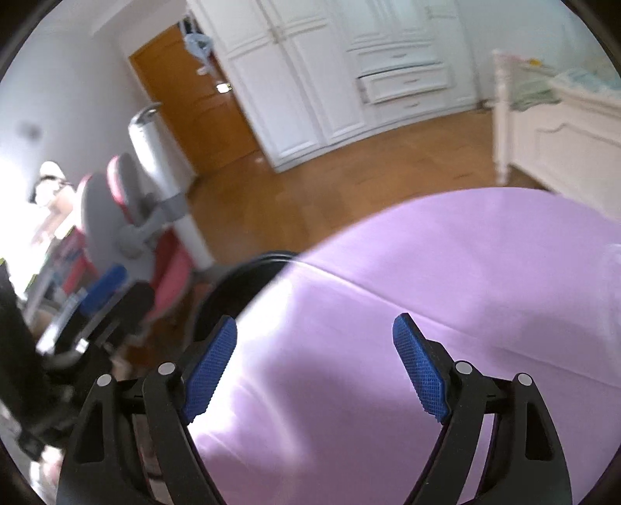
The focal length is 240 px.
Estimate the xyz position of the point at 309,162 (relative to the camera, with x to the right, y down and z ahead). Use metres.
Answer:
(-0.019, -0.758, 1.786)

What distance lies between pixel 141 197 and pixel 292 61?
4.540 feet

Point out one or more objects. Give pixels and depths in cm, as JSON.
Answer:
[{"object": "purple cloth", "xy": [427, 280], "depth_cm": 18.3}, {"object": "orange door", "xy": [194, 101], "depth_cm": 213.2}]

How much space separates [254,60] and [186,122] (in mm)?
1574

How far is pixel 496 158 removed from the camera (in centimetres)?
85.3

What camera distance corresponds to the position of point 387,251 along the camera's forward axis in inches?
8.46

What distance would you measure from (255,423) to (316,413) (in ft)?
0.16

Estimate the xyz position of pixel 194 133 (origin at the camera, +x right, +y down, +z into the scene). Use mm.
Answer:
(-1447, -1536, 2403)

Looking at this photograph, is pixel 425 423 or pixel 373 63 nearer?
pixel 425 423

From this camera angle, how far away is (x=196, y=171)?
8.969 feet

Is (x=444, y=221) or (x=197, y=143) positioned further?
(x=197, y=143)

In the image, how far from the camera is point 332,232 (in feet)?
3.67

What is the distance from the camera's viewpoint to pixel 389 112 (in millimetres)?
1643

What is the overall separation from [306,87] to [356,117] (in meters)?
0.47

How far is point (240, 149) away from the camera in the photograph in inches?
105.72

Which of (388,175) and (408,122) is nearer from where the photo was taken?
(388,175)

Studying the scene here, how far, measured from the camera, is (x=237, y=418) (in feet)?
0.49

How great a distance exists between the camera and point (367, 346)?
0.17m
